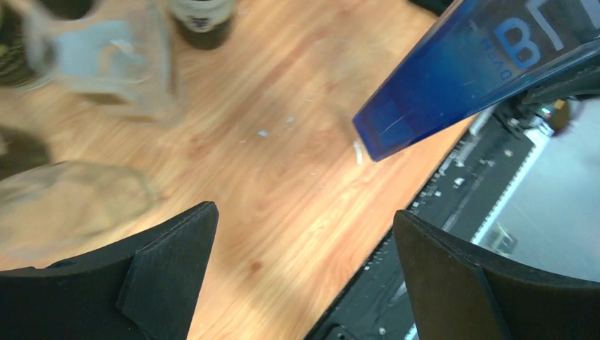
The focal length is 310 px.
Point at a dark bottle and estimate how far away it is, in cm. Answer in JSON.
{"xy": [203, 17], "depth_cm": 29.8}
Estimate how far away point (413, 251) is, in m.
0.120
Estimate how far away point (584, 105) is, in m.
0.554
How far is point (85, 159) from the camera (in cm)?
34.5
